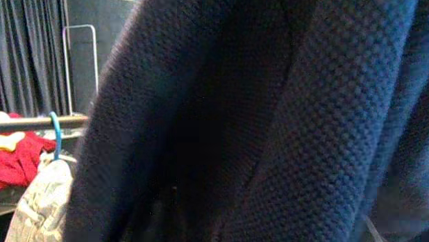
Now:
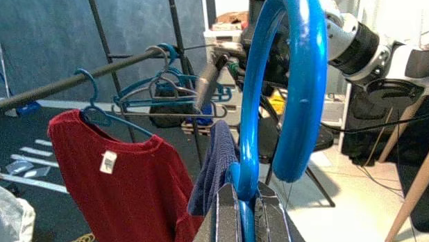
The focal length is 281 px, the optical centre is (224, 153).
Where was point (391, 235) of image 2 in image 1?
out of view
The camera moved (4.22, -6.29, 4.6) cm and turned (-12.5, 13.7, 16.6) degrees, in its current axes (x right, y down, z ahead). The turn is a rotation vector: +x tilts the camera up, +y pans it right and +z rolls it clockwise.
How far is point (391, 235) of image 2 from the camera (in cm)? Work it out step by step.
Same point in image 1: out of view, so can't triangulate
Depth ≈ 133.4 cm
